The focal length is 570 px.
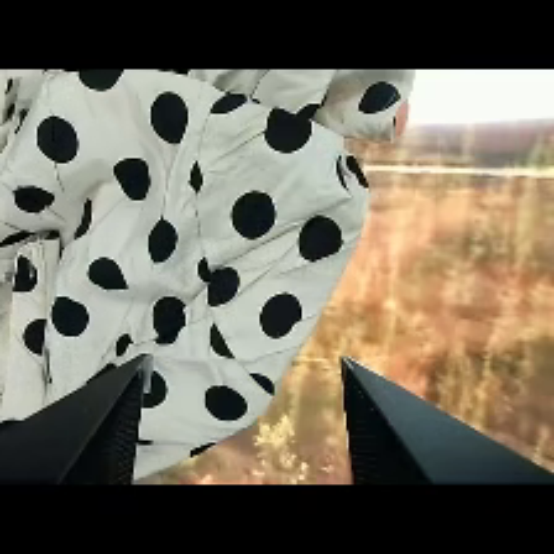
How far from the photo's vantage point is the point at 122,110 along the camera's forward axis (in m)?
0.335

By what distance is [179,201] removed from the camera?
13.07 inches

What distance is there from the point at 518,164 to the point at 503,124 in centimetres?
2.8

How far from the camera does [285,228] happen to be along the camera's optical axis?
335 millimetres

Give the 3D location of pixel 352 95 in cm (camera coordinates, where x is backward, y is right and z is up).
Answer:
(-38.0, 7.5, 14.2)

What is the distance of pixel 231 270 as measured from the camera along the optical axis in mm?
348

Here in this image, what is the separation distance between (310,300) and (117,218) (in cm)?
13.1

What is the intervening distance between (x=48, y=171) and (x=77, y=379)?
14.1 centimetres

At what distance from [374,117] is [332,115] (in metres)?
0.030

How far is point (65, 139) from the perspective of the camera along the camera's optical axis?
0.344 m

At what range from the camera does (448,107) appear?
1.236 feet

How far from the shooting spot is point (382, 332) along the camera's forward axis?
38.0 centimetres

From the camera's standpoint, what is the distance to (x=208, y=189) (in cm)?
32.9

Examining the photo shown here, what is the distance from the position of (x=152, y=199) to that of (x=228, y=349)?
106mm

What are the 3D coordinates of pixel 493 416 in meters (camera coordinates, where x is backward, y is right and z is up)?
(-0.364, 0.162, -0.070)

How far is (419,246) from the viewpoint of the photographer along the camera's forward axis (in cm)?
37.8

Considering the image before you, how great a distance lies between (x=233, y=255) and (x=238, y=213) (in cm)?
2.7

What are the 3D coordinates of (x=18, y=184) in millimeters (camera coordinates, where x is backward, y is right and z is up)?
(-359, -140, 77)
